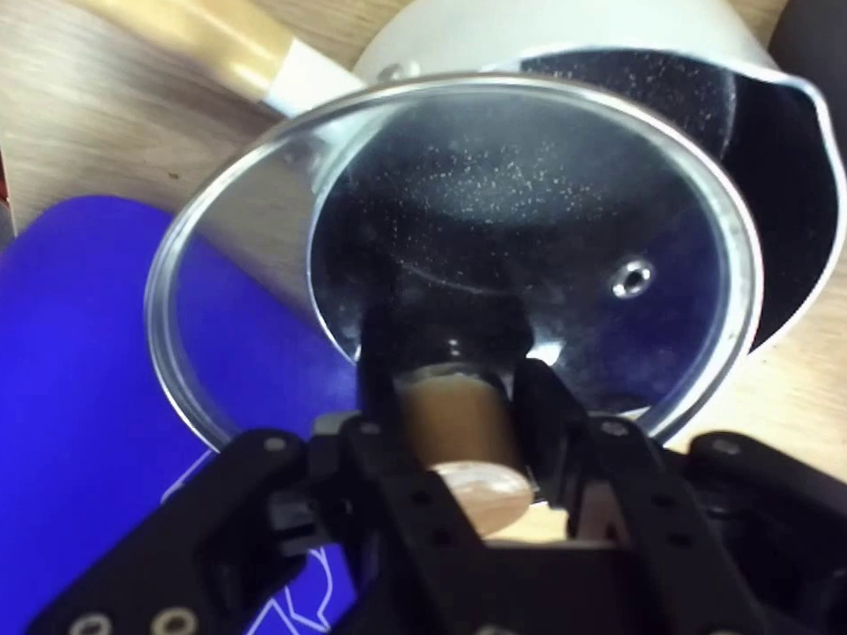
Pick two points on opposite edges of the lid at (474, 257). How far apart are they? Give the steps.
Real size ≈ 13.6 cm
Opposite edges: (154, 262), (759, 254)
Apparent size = √((759 - 154)² + (262 - 254)²) = 605 px
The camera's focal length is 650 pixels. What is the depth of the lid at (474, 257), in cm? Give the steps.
Depth = focal length · real size / apparent size = 650 · 13.6 / 605 = 14.6 cm
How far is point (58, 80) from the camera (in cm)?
27.5
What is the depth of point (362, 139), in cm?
13.8
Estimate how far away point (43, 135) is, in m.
0.295
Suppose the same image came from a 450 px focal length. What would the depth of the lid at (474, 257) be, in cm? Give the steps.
Depth = focal length · real size / apparent size = 450 · 13.6 / 605 = 10.1 cm
